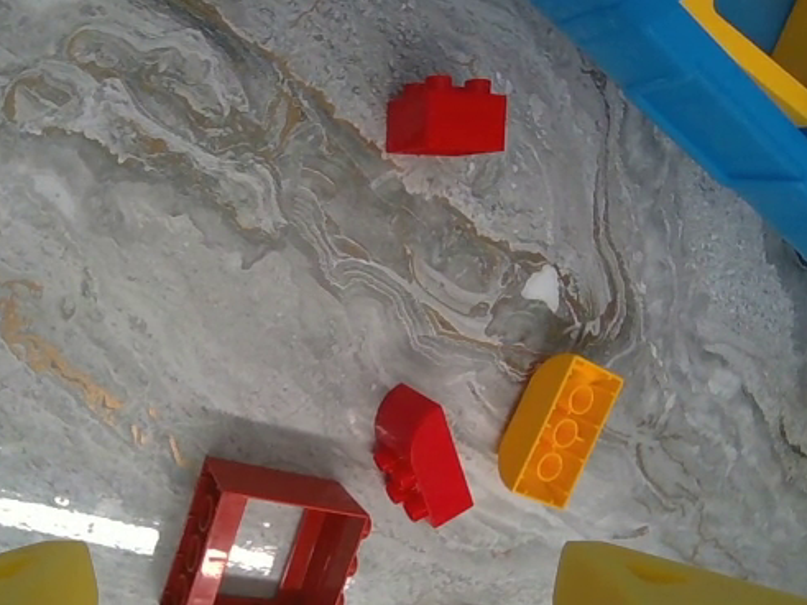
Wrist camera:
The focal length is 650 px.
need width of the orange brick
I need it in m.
0.038 metres
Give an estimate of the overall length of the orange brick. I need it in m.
0.063 metres
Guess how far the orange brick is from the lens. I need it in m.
0.281 metres
